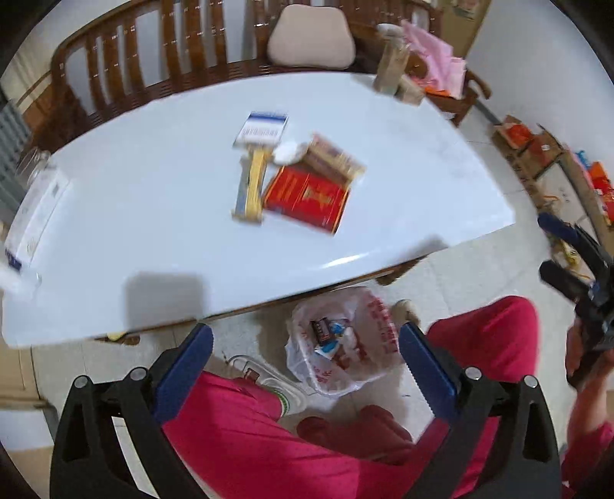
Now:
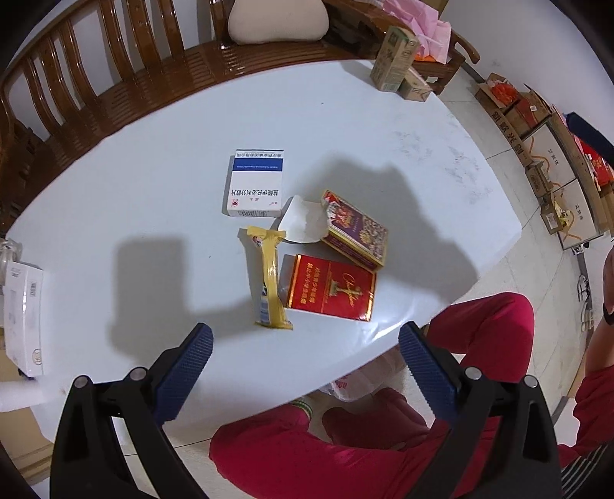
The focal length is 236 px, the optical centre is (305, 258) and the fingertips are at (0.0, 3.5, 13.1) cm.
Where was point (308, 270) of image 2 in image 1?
[288, 177]
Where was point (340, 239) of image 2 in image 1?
[316, 155]
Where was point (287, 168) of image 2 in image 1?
[290, 127]
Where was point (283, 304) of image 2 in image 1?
[260, 198]
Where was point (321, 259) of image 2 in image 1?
[300, 173]
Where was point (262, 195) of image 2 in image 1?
[264, 134]
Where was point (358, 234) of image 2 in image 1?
[334, 156]
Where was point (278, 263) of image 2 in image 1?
[263, 171]
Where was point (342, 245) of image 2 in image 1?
[319, 160]
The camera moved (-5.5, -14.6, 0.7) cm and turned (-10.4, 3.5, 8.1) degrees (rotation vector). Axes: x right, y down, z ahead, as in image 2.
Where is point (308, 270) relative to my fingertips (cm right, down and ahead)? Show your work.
Same point in image 1: (288, 177)
Lens distortion: small
Corrected for the turn = (288, 177) rotated by (10.4, -3.5, -8.1) degrees = (256, 129)
Disparity in y = 129 - 270 = -141 px
Pixels from centre = 129 - 258 = -129 px
Depth = (focal length * move down - pixels from centre * move ahead) / disparity = (236 * (-14.6) - (-129) * 0.7) / (-141) = (-3445.6 - (-90.3)) / (-141) = -3355.3 / (-141) = 23.8 cm
Right of the camera = (x - centre x) * depth / focal length = (308 - 305) * 23.8 / 236 = 0.3 cm
Down from the camera = (y - centre y) * depth / focal length = (270 - 258) * 23.8 / 236 = 1.2 cm
From the fingertips = (right, down, depth) - fingertips = (0.3, 1.2, 23.8) - (0.0, 3.5, 13.1) = (0.3, -2.3, 10.7) cm
Would the fingertips close on that exact spot? no
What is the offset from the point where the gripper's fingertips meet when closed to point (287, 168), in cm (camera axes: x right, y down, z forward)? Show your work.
Same point in image 1: (290, 127)
Lens distortion: too large to triangulate
Estimated depth ≈ 28.5 cm
Right of the camera ≈ -2.2 cm
Down from the camera ≈ -11.4 cm
From the fingertips = (right, down, depth) - fingertips = (-2.2, -11.4, 28.5) - (0.0, 3.5, 13.1) = (-2.2, -14.9, 15.4) cm
Would the fingertips close on that exact spot? no
